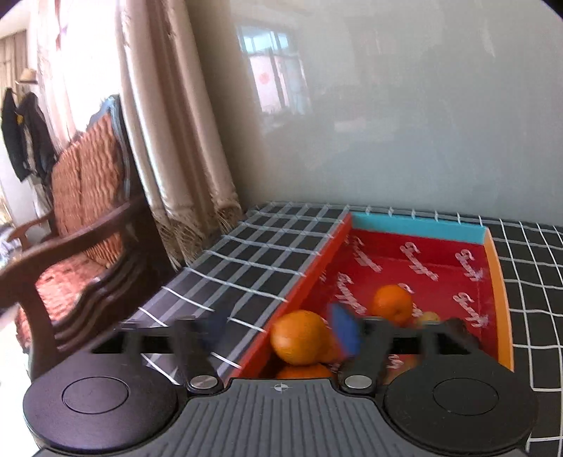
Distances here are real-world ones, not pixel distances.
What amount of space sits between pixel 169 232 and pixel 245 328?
41.4cm

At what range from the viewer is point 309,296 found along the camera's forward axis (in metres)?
0.225

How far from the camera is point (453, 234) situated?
243mm

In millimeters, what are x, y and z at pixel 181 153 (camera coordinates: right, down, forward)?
(-216, -195, 521)

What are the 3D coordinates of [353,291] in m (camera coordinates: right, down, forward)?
(0.076, 0.051, 0.268)

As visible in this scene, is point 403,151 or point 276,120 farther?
point 276,120

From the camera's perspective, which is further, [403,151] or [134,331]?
[403,151]

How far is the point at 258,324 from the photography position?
10.12 inches

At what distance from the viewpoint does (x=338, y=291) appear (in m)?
0.273

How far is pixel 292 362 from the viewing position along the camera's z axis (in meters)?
0.160

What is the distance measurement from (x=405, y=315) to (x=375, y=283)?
0.075m

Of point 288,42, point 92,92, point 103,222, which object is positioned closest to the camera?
point 288,42

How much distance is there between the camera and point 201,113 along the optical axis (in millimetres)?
482

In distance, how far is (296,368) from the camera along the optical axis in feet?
0.529

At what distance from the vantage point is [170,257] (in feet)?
2.043

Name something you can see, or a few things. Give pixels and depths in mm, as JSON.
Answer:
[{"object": "curtain", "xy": [176, 141], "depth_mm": 505}, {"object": "red box", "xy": [415, 260], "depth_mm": 281}, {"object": "wooden chair", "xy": [81, 229], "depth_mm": 489}]

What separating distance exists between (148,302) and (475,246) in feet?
1.337

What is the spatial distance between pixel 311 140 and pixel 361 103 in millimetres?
122
